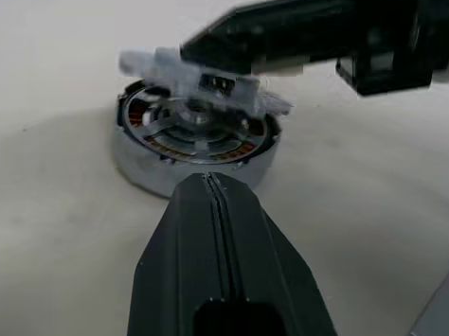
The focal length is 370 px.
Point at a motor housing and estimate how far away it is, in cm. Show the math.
Pixel: (156, 167)
Edge pixels: (114, 128), (268, 168)
Apparent span = √((268 − 114)² + (168 − 128)²) = 159 px
Actual span ≈ 8.2 cm
Depth = focal length × actual span / apparent span = 370 × 8.2 / 159 = 19.1 cm
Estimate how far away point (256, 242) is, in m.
0.066
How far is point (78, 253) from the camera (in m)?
0.152
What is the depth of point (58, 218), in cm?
16.8
